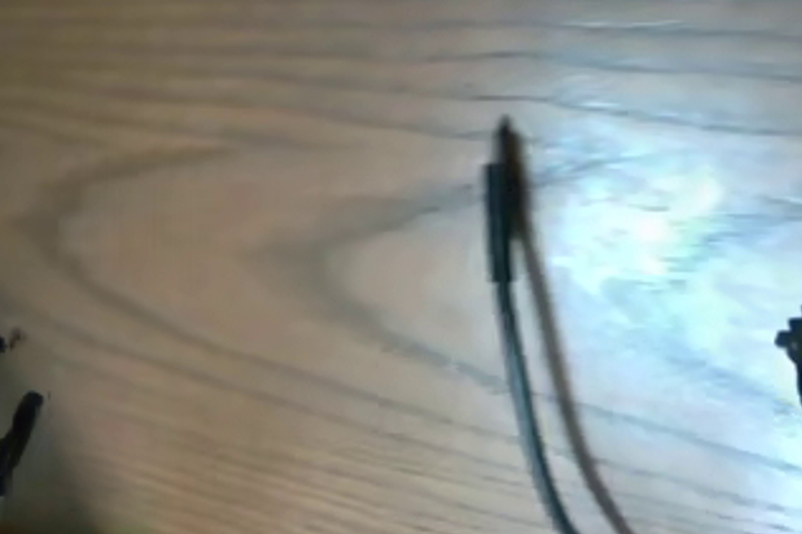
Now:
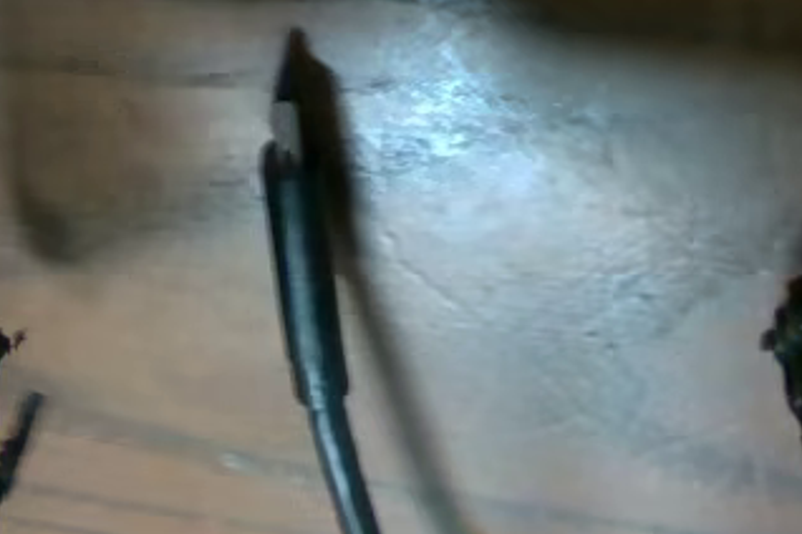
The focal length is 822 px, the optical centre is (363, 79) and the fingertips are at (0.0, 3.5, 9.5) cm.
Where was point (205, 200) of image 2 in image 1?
[456, 197]
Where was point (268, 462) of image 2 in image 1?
[474, 371]
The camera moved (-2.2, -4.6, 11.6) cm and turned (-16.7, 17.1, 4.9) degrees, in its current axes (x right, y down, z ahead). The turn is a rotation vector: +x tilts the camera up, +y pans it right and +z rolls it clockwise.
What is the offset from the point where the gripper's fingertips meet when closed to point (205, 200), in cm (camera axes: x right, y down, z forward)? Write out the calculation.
In image 1: (456, 197)
Lens distortion: small
Corrected for the turn = (456, 197) rotated by (16.7, -17.1, -4.9) degrees = (206, -44)
Shift in y = -44 − 200 = -244 px
Pixels from centre = -44 − 79 = -123 px
Depth = (focal length × move down − pixels from centre × move ahead) / shift = (822 × (-4.6) − (-123) × 11.6) / (-244) = (-3781.2 − (-1426.8)) / (-244) = -2354.4 / (-244) = 9.6 cm
Right of the camera = (x − centre x) × depth / focal length = (205 − 363) × 9.6 / 822 = -1.8 cm
Down from the camera = (y − centre y) × depth / focal length = (200 − 79) × 9.6 / 822 = 1.4 cm
Offset = (right, down, depth) − fingertips = (-1.8, 1.4, 9.6) − (0.0, 3.5, 9.5) = (-1.8, -2.1, 0.1) cm
Between the fingers? no
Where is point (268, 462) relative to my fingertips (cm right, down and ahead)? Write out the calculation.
In image 1: (474, 371)
Lens distortion: small
Corrected for the turn = (474, 371) rotated by (16.7, -17.1, -4.9) degrees = (239, 119)
Shift in y = 119 − 462 = -343 px
Pixels from centre = 119 − 79 = 40 px
Depth = (focal length × move down − pixels from centre × move ahead) / shift = (822 × (-4.6) − 40 × 11.6) / (-343) = (-3781.2 − 464) / (-343) = -4245.2 / (-343) = 12.4 cm
Right of the camera = (x − centre x) × depth / focal length = (268 − 363) × 12.4 / 822 = -1.4 cm
Down from the camera = (y − centre y) × depth / focal length = (462 − 79) × 12.4 / 822 = 5.8 cm
Offset = (right, down, depth) − fingertips = (-1.4, 5.8, 12.4) − (0.0, 3.5, 9.5) = (-1.4, 2.3, 2.9) cm
Between the fingers? no
